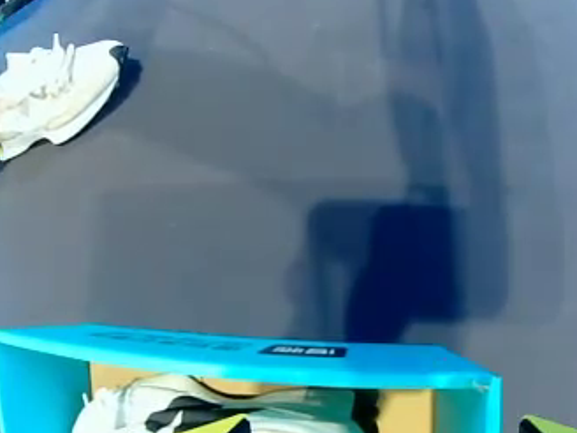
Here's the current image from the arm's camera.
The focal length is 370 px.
(1) Compute the depth of pixel (150, 212) in camera coordinates. (Unit: cm) Round it.
Solution: 37 centimetres.
(2) At what distance from the camera does pixel (424, 395) appear, in cm? Round it.
Solution: 27 centimetres.
(3) farther from camera: pixel (440, 46) or pixel (261, 340)?
Solution: Pixel (440, 46).
(4) What distance separates pixel (270, 259) from the camera, in cm? Round it.
Solution: 33 centimetres.
(5) How far off is pixel (321, 95) from whoever took this picture, in cm? Round it.
Solution: 37 centimetres.
(6) What's the range from the camera to pixel (324, 205), in cm? Round it.
Solution: 34 centimetres.
